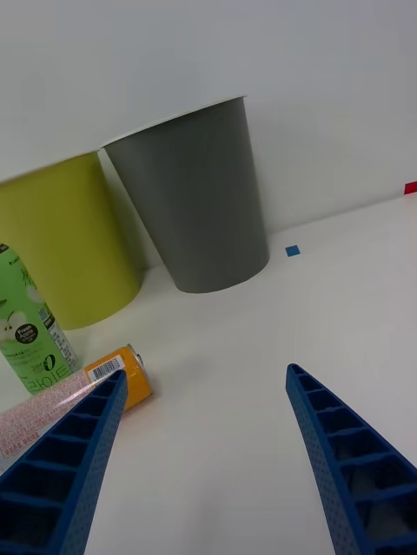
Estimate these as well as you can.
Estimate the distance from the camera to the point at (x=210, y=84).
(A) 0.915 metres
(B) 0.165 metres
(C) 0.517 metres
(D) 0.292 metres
C
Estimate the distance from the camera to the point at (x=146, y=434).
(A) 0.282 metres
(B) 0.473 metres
A
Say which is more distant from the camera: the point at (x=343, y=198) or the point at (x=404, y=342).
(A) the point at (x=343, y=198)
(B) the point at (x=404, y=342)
A
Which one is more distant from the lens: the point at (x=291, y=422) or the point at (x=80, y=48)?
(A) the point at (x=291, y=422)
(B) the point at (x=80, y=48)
B
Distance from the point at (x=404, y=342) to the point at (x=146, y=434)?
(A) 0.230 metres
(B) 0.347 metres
A
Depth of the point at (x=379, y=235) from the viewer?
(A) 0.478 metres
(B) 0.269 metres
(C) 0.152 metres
A
